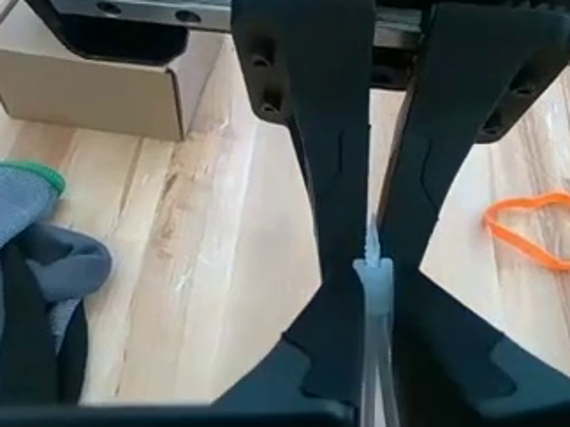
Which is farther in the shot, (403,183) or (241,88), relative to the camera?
(241,88)

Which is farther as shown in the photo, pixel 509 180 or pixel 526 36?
pixel 509 180

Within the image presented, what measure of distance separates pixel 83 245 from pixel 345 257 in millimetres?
186

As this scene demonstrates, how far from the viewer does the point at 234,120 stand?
1.111ft

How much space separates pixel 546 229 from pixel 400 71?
0.645ft

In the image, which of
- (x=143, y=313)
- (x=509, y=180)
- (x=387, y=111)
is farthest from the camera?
(x=387, y=111)

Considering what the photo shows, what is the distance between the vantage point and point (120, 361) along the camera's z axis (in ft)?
0.827

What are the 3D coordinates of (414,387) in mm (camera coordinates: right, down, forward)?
(18, 24, 77)

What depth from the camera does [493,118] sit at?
0.142m

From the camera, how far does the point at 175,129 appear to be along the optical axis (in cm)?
31.9

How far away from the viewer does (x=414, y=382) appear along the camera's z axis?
7.7 cm

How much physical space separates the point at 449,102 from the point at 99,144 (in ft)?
0.822

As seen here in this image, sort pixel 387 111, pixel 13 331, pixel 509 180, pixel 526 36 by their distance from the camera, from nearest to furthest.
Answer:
pixel 526 36
pixel 13 331
pixel 509 180
pixel 387 111

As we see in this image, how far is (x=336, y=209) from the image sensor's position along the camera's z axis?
4.54 inches

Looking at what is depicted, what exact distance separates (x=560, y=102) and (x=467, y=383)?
343 millimetres

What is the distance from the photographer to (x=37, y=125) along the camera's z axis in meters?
0.331

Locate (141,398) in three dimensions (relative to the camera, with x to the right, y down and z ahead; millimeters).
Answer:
(-59, 77, 242)

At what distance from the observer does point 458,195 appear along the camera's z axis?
0.308 m

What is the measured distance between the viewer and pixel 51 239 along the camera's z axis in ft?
0.884

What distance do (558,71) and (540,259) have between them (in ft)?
0.617

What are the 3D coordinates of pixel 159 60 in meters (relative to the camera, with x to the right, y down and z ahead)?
(-0.037, -0.045, 0.170)

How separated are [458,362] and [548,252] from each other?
0.804ft

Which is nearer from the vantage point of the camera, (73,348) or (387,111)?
(73,348)
